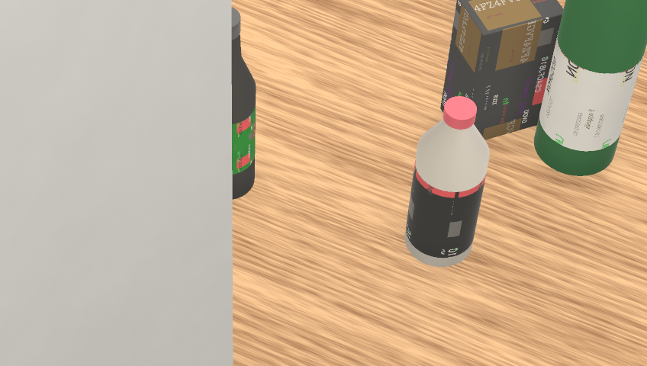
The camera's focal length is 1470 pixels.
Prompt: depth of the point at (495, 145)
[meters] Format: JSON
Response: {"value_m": 1.59}

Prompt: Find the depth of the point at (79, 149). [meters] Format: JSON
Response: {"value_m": 0.95}

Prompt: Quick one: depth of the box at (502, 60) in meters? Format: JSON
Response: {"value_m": 1.51}

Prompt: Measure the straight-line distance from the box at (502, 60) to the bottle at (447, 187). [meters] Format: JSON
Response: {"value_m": 0.19}

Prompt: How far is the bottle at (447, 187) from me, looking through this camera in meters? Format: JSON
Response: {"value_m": 1.39}

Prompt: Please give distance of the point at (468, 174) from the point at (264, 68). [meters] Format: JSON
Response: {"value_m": 0.36}

